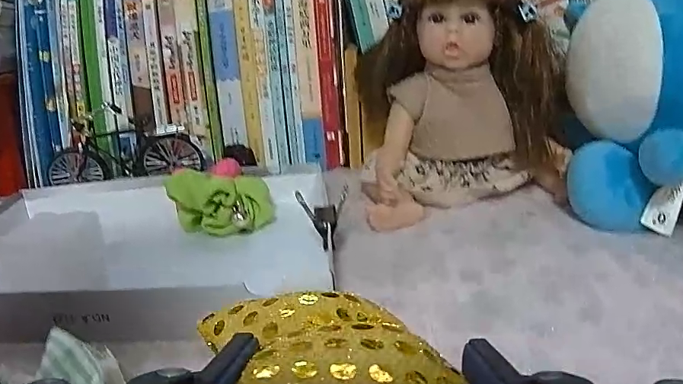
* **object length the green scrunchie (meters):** 0.084
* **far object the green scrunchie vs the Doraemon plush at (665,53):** green scrunchie
